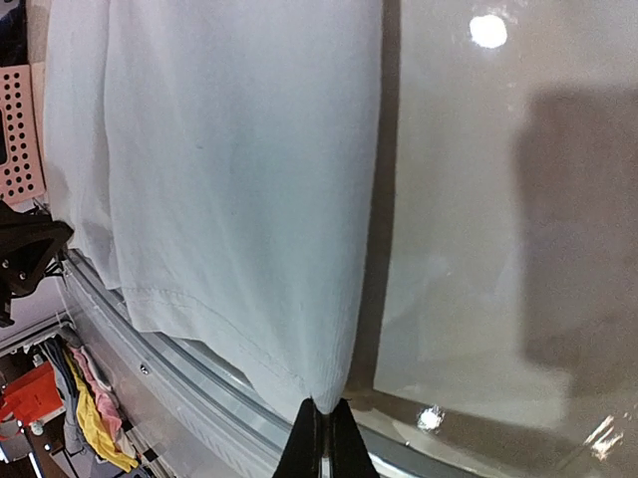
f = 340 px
(1) Give the 3D distance separating the surface at (289, 215) and the surface at (81, 354).
A: 0.793 m
B: 7.624 m
C: 1.686 m
D: 3.585 m
Solution: A
(2) Let me know the depth of the surface at (198, 105).
A: 0.058 m
B: 0.094 m
Solution: B
(3) Kindly provide the distance between the surface at (198, 105) and the surface at (32, 154).
A: 0.249 m
B: 0.140 m
C: 0.079 m
D: 0.443 m
Solution: D
(4) Does the surface at (32, 154) or the surface at (81, 354) sit farther from the camera?
A: the surface at (81, 354)
B: the surface at (32, 154)
Solution: A
(5) Does the surface at (289, 215) or the surface at (590, 278) sit farther from the camera?
A: the surface at (289, 215)
B: the surface at (590, 278)
Solution: A
(6) 0.1 m: is the surface at (377, 98) farther than that from the camera?
A: Yes
B: No
Solution: B
(7) how far is it the surface at (590, 278) to the surface at (514, 428)
A: 0.099 m
B: 0.213 m
C: 0.459 m
D: 0.046 m
Solution: D
